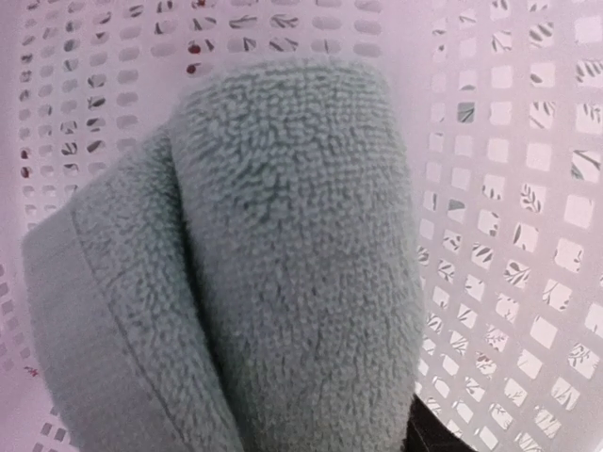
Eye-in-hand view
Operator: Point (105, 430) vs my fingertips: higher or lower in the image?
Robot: lower
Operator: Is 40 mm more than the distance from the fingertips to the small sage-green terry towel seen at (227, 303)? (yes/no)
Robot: no
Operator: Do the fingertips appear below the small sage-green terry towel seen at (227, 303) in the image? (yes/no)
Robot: yes
